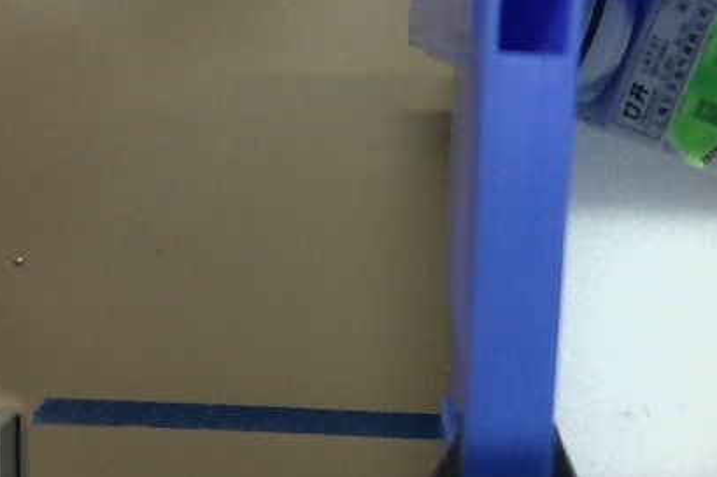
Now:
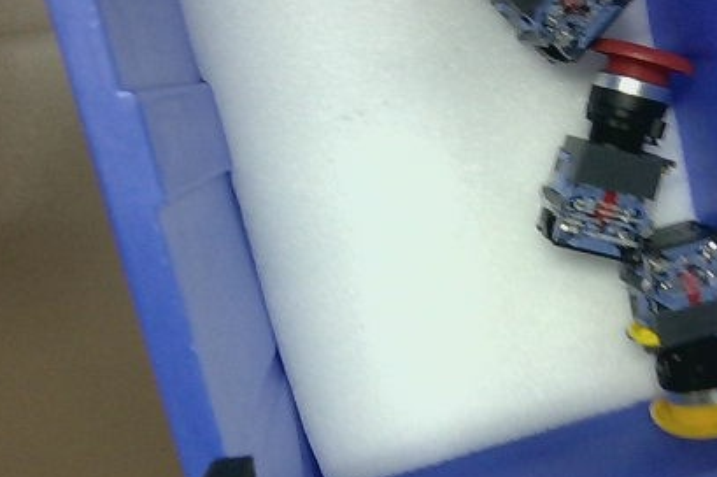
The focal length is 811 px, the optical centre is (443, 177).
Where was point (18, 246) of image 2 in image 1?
out of view
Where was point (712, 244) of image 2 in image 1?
out of view
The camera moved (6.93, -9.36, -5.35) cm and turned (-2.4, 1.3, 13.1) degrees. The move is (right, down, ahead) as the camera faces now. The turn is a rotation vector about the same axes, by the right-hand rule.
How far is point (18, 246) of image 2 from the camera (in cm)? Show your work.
Same point in image 1: out of view, so can't triangulate
Estimated depth ~ 32.8 cm
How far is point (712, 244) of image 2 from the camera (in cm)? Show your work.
Same point in image 1: out of view, so can't triangulate
Estimated depth ~ 30.1 cm
